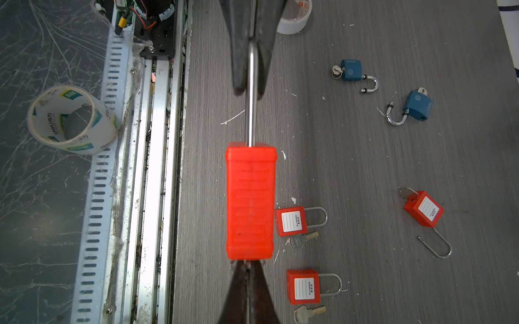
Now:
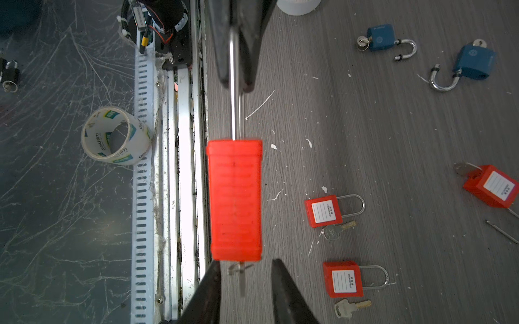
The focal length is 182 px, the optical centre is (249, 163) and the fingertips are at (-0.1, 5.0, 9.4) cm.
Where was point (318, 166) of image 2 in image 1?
[289, 178]
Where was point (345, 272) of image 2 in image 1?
[306, 280]
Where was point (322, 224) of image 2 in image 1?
[289, 233]
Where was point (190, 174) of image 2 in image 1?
[160, 172]
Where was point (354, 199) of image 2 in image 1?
[318, 211]
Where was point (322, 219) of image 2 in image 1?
[290, 228]
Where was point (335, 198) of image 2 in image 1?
[302, 209]
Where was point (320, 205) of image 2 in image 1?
[289, 215]
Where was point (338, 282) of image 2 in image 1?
[299, 289]
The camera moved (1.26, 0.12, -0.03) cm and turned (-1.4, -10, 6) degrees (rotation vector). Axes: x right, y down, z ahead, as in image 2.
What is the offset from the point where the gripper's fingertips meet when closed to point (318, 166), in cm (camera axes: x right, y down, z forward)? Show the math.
In image 1: (289, 178)
Lens distortion: small
Corrected for the turn = (289, 178) rotated by (1.4, 10, -6) degrees = (325, 168)
Shift in x = 325 − 318 = 7 px, too small to triangulate
Depth by eye ≈ 30.0 cm
Right of the camera = (x − centre x) × depth / focal length = (318 − 249) × 30.0 / 182 = 11.4 cm
Down from the camera = (y − centre y) × depth / focal length = (166 − 163) × 30.0 / 182 = 0.5 cm
Offset = (right, down, depth) − fingertips = (11.4, 0.5, 30.0) − (-0.1, 5.0, 9.4) = (11.5, -4.5, 20.6) cm
Would the fingertips close on that exact spot? no
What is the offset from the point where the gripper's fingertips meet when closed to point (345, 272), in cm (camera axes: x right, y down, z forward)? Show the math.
In image 1: (306, 280)
Lens distortion: small, but non-square pixels can throw off triangulation
Depth by eye ≈ 25.5 cm
Right of the camera ≈ 13.7 cm
Down from the camera ≈ 14.4 cm
Offset = (right, down, depth) − fingertips = (13.7, 14.4, 25.5) − (-0.1, 5.0, 9.4) = (13.8, 9.4, 16.1) cm
Would the fingertips close on that exact spot? no
